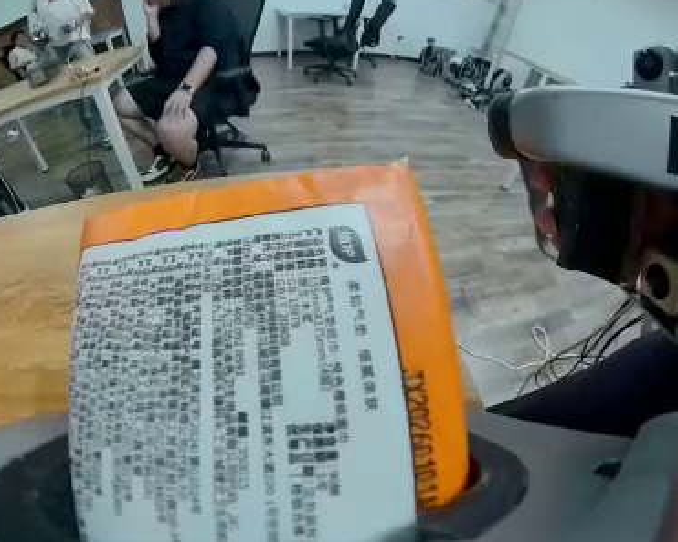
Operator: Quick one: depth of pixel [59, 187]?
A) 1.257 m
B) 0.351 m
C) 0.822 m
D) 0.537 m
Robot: A
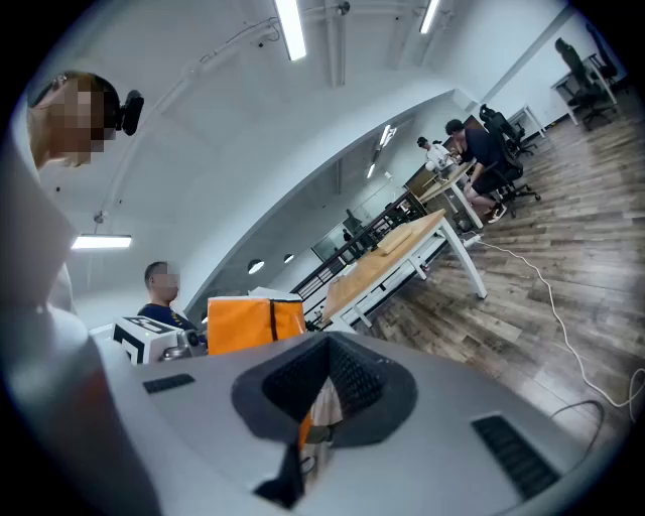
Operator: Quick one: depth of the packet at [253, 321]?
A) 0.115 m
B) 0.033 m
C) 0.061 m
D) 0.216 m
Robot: A
